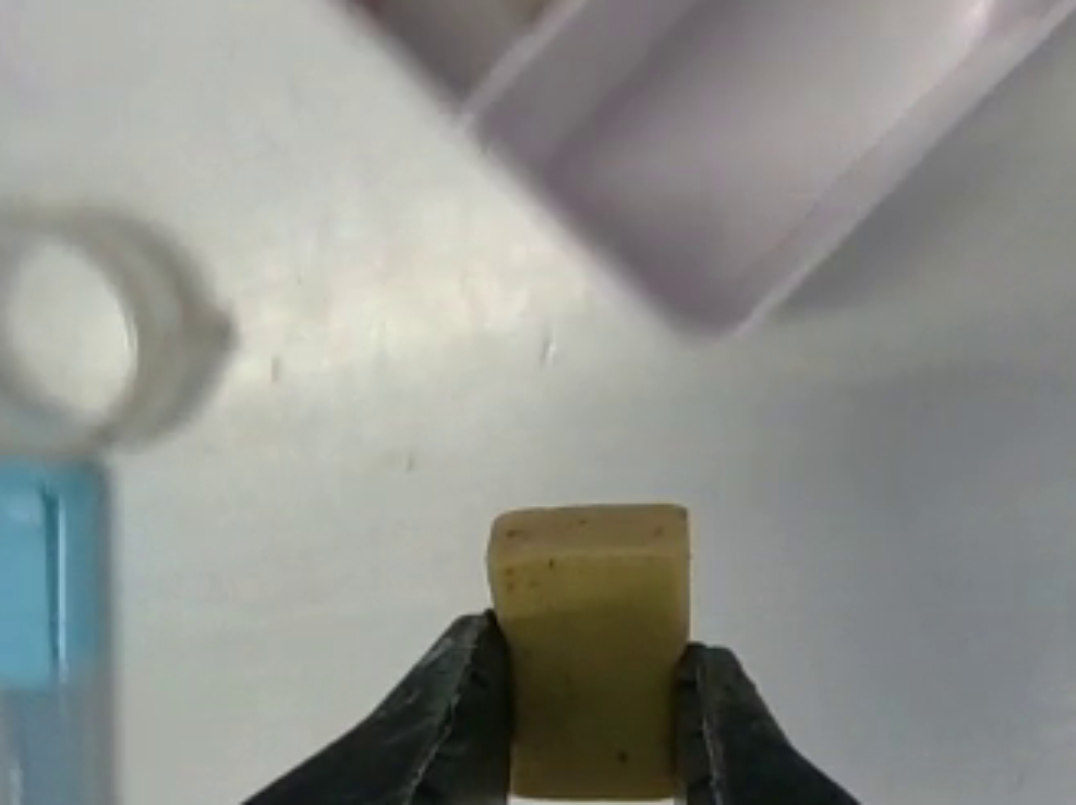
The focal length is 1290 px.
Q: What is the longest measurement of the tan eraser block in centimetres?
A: approximately 3.4 centimetres
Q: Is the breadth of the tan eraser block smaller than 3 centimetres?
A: yes
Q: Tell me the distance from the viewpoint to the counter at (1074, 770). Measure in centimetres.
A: approximately 27.7 centimetres
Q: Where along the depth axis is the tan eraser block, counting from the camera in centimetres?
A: approximately 14.3 centimetres
